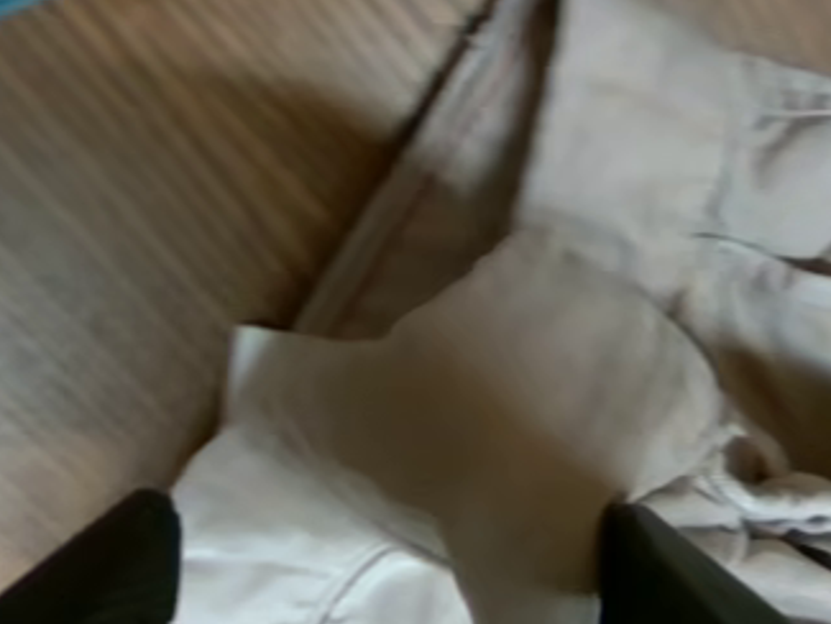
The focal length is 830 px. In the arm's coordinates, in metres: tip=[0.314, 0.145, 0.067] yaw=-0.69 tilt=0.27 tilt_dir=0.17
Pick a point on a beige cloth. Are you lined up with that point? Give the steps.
Beige cloth: at (819, 326)
Where the gripper would land: (322, 316)
Error right in the image ≈ 0.101 m
Error up in the image ≈ -0.002 m
Image right, in the arm's axes = (cos(yaw), sin(yaw)) = (cos(-0.69), sin(-0.69)) = (0.771, -0.637)
Image up, in the arm's axes = (-sin(yaw), cos(yaw)) = (0.637, 0.771)
Move = error right × image right + error up × image up = 0.101 × (0.771, -0.637) + (-0.002) × (0.637, 0.771) = (0.077, -0.066) m
Goal = tip + move = (0.314, 0.145) + (0.077, -0.066) = (0.391, 0.079) m
Length of the move = √(0.077² + (-0.066)²) = 0.101 m
Lined up (within 0.02 m)? 0.101 ≥ 0.02, so no
